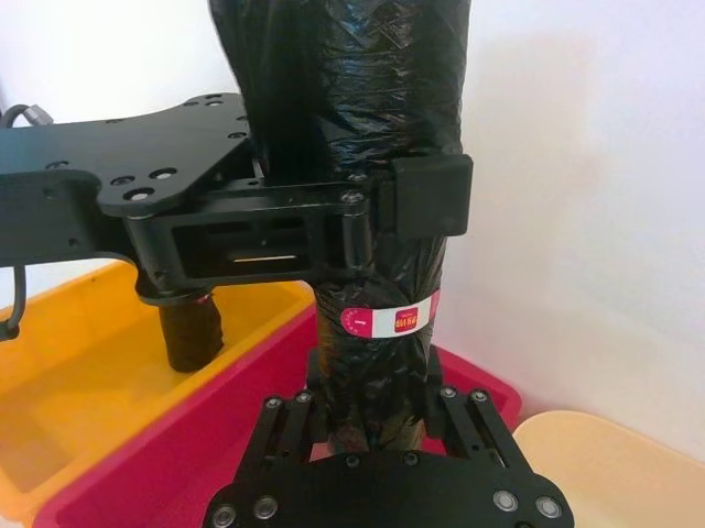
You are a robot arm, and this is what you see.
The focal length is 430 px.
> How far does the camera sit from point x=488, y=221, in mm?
Its depth is about 295 mm.
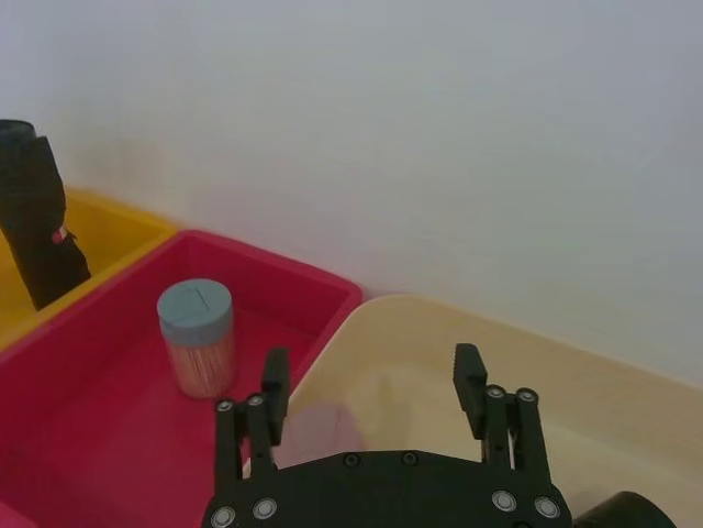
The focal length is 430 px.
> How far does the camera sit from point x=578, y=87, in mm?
Its depth is about 238 mm.
